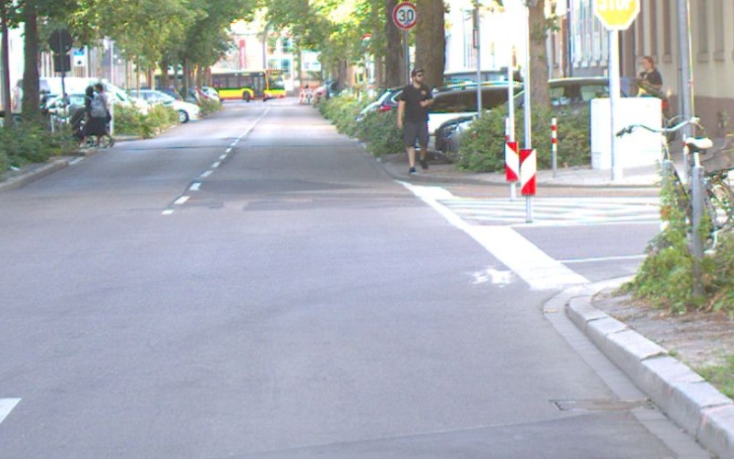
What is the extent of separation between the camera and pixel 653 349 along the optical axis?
17.4m

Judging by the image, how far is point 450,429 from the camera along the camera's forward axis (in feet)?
48.4

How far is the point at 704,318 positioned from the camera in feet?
61.4

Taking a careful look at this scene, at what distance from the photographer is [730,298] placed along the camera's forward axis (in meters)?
19.1

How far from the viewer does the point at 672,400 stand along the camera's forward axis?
1595 cm
